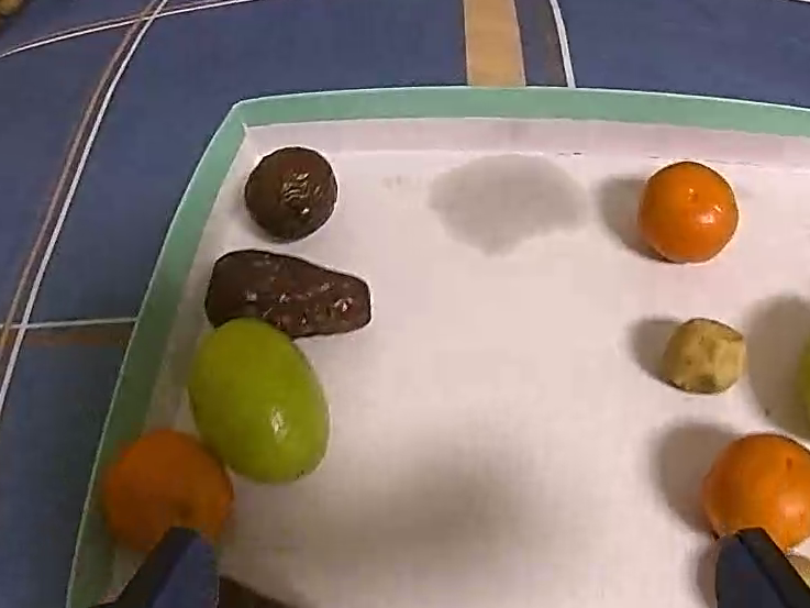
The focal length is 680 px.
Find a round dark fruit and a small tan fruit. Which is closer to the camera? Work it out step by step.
Round dark fruit: at (290, 192), depth ~ 23.3 cm
Small tan fruit: at (702, 355), depth ~ 19.3 cm
Compare the depths: 19.3 < 23.3
Closer to the camera: small tan fruit
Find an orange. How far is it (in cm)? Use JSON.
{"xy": [765, 489], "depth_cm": 16.3}
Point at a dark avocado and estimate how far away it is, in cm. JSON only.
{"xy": [290, 291], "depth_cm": 21.3}
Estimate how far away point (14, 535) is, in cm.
19.9
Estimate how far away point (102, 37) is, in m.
0.349
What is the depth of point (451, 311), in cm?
23.1
